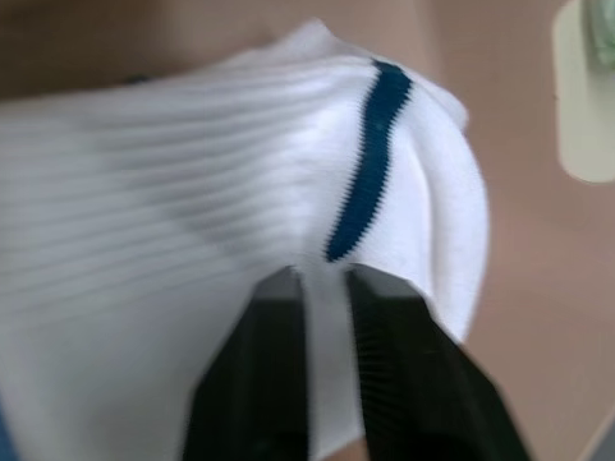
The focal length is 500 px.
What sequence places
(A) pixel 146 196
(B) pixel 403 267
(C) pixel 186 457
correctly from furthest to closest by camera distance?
(B) pixel 403 267
(A) pixel 146 196
(C) pixel 186 457

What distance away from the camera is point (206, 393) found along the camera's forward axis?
0.067 m

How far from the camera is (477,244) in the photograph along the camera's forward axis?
13.4cm

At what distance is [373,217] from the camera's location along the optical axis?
4.26 inches

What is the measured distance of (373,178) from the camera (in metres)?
0.107

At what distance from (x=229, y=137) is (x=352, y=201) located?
1.17 inches

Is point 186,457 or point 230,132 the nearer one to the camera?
point 186,457

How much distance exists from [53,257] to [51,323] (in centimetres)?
1.2

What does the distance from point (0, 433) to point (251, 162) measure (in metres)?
0.067

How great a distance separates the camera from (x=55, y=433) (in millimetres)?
88

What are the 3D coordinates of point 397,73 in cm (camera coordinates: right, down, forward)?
(2.0, -3.5, 11.2)

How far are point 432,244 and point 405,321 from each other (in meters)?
0.051

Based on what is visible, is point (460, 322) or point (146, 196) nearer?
point (146, 196)

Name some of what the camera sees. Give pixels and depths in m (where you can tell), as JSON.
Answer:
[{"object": "white sock", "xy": [159, 219], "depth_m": 0.088}, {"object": "container", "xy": [540, 307]}]

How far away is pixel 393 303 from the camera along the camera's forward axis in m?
0.078

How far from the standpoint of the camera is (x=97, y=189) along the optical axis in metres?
0.082

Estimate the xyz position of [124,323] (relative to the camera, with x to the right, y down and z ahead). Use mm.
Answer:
(-33, 17, 89)

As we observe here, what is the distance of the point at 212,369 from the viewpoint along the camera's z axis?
0.069 metres
